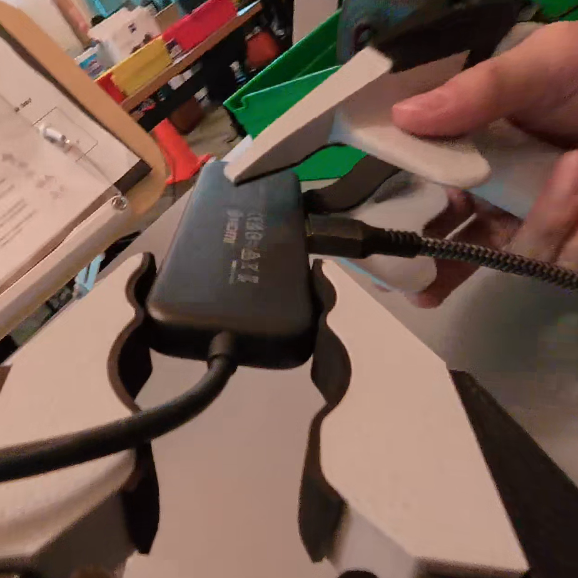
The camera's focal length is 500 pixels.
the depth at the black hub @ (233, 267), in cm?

Roughly 12.7 centimeters

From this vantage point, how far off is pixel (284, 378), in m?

Roughly 0.304 meters

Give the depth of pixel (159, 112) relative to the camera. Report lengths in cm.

Roughly 199.5 centimeters

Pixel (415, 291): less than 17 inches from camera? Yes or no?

Yes

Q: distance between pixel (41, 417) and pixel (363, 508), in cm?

Roughly 5.2 centimeters

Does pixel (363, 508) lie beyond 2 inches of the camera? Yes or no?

Yes

